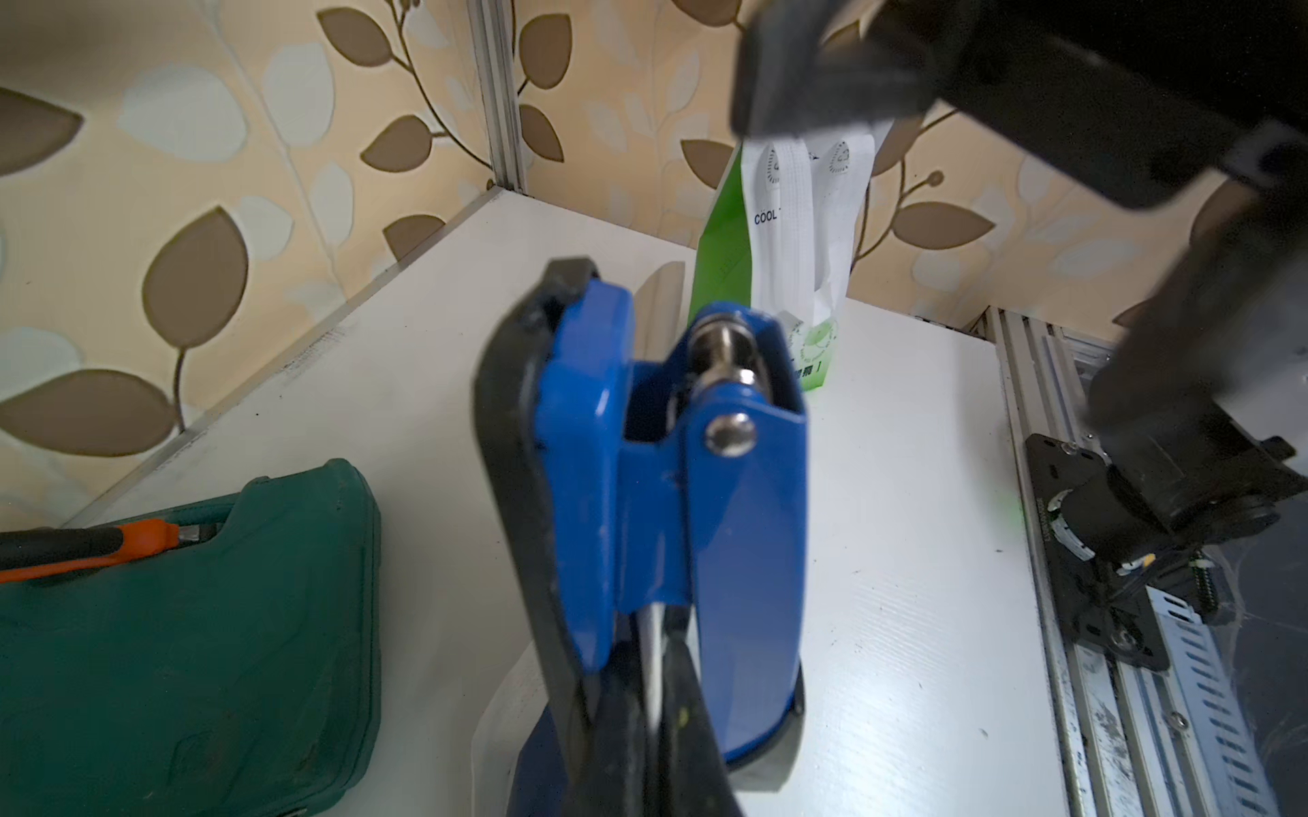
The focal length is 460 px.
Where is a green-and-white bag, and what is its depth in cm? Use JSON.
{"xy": [774, 257], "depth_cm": 34.2}
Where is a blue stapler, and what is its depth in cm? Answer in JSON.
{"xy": [606, 415], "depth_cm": 7.2}
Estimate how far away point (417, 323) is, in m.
0.494
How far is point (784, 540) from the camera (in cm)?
8.5
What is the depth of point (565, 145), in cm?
68.0
